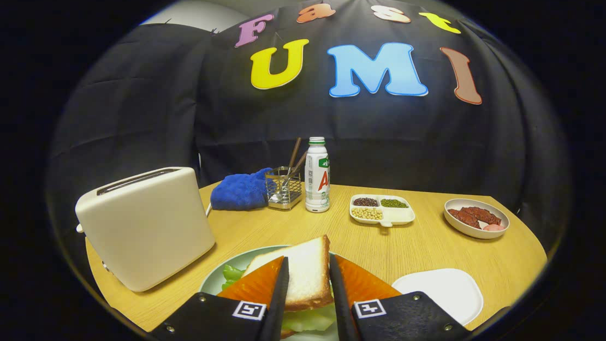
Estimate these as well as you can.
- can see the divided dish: true
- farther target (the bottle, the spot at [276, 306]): bottle
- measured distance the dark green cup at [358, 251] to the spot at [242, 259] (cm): not found
